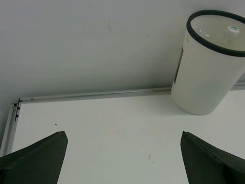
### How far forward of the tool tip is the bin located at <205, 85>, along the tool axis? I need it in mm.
309 mm

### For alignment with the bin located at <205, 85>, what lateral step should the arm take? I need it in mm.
right: 208 mm

